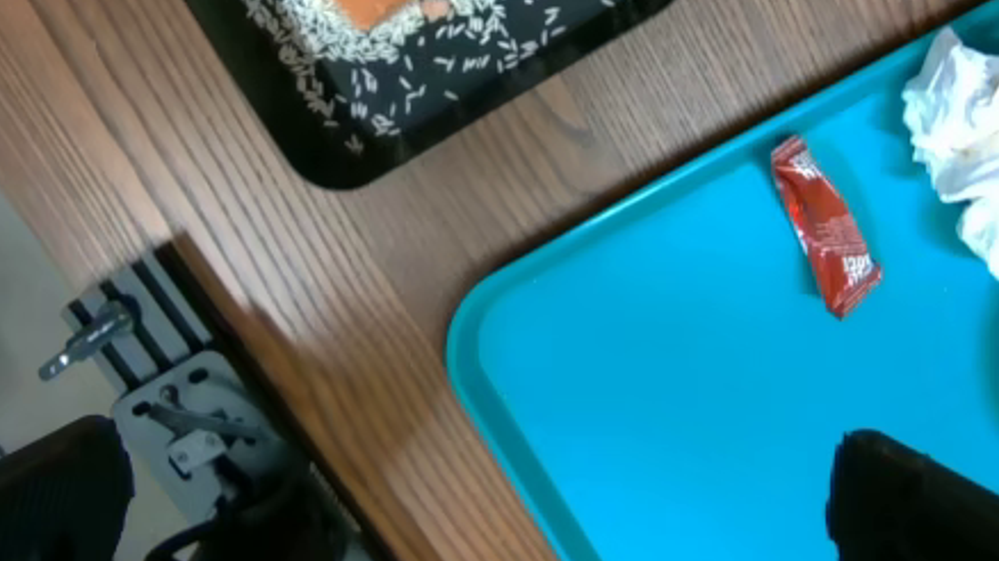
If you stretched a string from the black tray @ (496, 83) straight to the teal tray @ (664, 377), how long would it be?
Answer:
From the black tray @ (496, 83) to the teal tray @ (664, 377) it is 166 mm.
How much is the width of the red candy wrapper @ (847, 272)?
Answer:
Width-wise, the red candy wrapper @ (847, 272) comes in at 24 mm.
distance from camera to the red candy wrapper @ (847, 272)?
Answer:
From the lens, the red candy wrapper @ (847, 272) is about 332 mm away.
